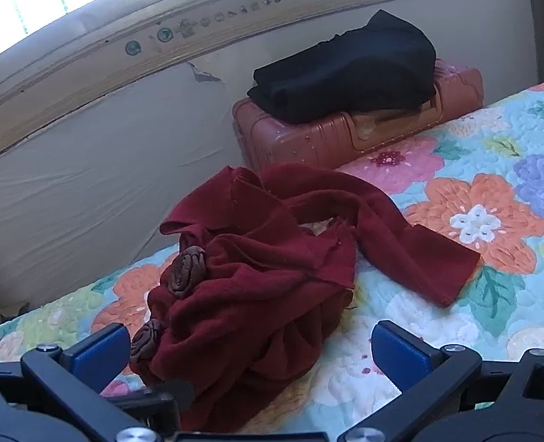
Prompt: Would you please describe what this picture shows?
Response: A crumpled dark red cloth lies on a bright floral bedcover, with a folded black cloth resting on a reddish case behind it and blue-padded gripper fingers at the bottom edge.

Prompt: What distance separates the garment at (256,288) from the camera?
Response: 29.8 centimetres from the camera.

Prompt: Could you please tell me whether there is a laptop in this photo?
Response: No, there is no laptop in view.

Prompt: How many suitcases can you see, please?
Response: One suitcase.

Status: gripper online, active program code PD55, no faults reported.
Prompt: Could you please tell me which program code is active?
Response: The active program code is PD55.

